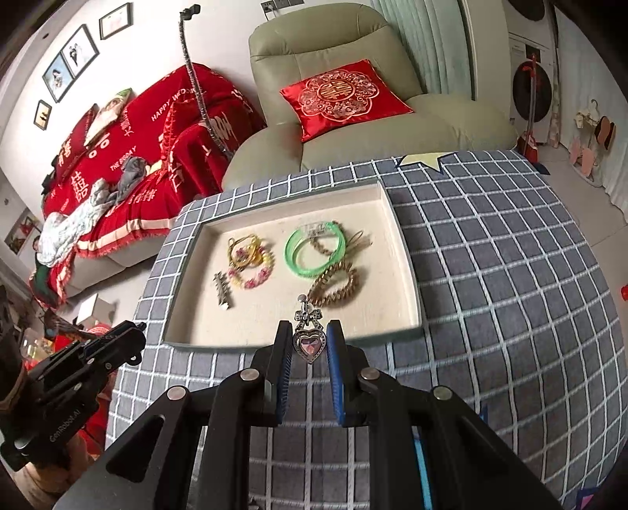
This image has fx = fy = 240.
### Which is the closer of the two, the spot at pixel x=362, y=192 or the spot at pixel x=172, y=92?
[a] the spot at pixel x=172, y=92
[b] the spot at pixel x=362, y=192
[b] the spot at pixel x=362, y=192

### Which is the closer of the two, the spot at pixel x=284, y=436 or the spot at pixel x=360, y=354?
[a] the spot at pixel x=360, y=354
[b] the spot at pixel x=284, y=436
[a] the spot at pixel x=360, y=354

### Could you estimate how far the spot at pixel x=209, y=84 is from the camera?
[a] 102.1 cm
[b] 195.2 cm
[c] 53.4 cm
[a] 102.1 cm

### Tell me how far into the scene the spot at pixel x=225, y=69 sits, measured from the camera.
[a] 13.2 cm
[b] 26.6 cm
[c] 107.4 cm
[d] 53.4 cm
[c] 107.4 cm

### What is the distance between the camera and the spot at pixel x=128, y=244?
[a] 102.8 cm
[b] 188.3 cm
[a] 102.8 cm

